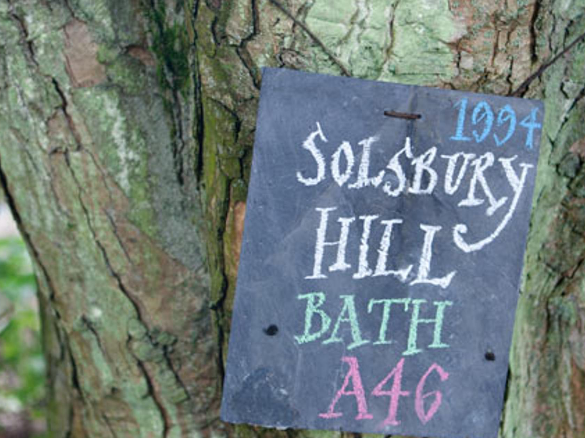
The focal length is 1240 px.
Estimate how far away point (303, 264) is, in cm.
107.5
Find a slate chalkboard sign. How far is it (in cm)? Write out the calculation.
Location: (381, 256)
Opposite edges: (346, 429), (415, 88)
Apparent size = √((415 − 346)² + (429 − 88)²) = 348 px
Physical size ≈ 30.3 cm
Distance = focal length × physical size ÷ apparent size = 1240 × 30.3 ÷ 348 = 108.0 cm
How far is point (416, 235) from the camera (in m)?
1.08
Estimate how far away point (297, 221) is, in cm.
107.3
